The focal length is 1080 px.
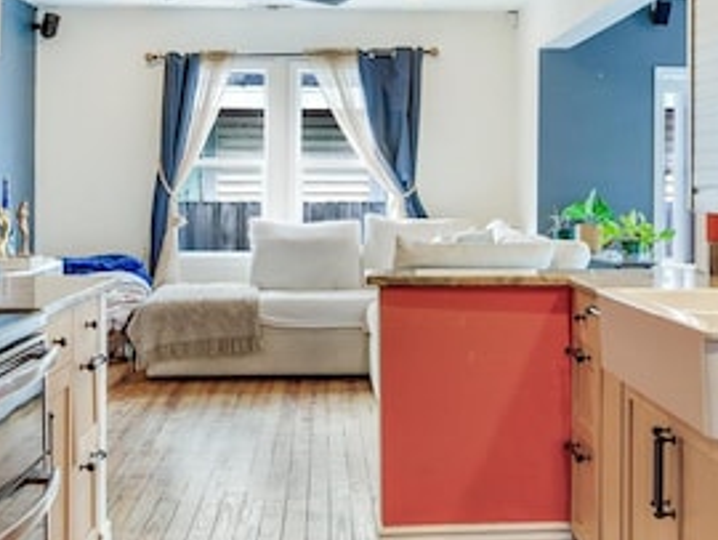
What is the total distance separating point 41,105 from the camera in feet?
26.2

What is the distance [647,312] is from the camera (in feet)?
7.60

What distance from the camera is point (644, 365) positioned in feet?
7.80

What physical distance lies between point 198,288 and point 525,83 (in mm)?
2840

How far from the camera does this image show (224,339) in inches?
252

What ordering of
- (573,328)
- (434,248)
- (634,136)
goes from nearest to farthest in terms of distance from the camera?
1. (573,328)
2. (434,248)
3. (634,136)

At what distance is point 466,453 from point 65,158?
5.52m

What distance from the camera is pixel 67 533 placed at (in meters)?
2.93

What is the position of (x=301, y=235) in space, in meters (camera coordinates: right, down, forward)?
(-0.37, -0.23, 6.91)

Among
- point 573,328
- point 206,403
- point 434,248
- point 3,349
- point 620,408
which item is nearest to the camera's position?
point 3,349

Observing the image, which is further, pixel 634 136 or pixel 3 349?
pixel 634 136

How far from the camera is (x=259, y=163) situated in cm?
819

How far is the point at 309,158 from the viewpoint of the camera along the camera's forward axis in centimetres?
819

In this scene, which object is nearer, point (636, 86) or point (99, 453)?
point (99, 453)

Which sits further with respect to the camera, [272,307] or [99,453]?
[272,307]

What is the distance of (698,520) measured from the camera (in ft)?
7.24

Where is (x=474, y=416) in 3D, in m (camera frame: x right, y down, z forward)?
(0.35, 0.44, 3.29)

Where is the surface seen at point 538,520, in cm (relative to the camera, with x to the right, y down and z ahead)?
(55, 76, 334)

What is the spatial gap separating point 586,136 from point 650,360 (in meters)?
5.09

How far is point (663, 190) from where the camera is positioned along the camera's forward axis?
739cm

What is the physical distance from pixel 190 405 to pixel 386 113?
312 cm

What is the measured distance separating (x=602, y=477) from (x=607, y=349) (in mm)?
397

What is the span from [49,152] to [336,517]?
199 inches
